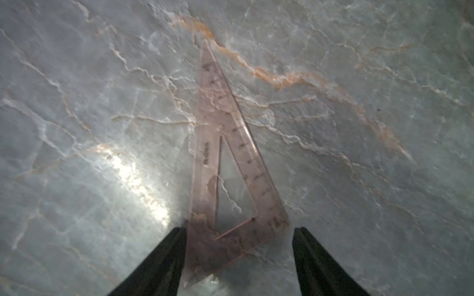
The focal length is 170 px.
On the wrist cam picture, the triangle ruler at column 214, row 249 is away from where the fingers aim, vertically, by 1 cm down.
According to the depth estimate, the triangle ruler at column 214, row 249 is 10 cm from the camera.
